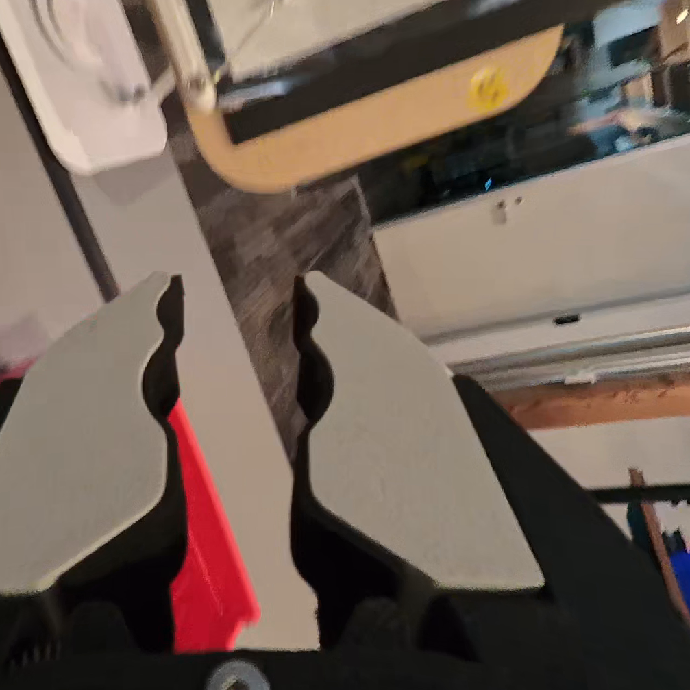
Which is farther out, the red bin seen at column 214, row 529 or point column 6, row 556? red bin seen at column 214, row 529
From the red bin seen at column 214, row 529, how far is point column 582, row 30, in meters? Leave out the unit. 4.75
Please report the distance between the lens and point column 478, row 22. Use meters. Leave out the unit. 0.34
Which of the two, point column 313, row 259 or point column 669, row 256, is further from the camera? point column 669, row 256
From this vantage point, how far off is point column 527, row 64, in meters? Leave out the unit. 0.36
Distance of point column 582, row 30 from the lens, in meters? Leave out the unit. 4.11
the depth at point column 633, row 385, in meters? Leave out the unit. 2.85
